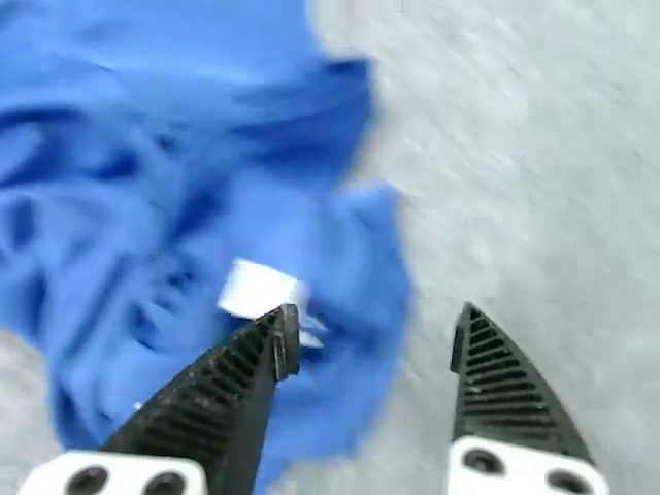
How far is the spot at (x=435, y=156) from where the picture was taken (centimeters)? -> about 21.4 cm
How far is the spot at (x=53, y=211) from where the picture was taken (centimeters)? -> about 20.0 cm
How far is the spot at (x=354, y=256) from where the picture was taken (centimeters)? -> about 20.5 cm
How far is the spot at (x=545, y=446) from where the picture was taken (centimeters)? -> about 8.3 cm
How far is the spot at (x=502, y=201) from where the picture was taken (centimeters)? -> about 21.4 cm
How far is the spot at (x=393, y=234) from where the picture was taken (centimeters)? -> about 21.2 cm
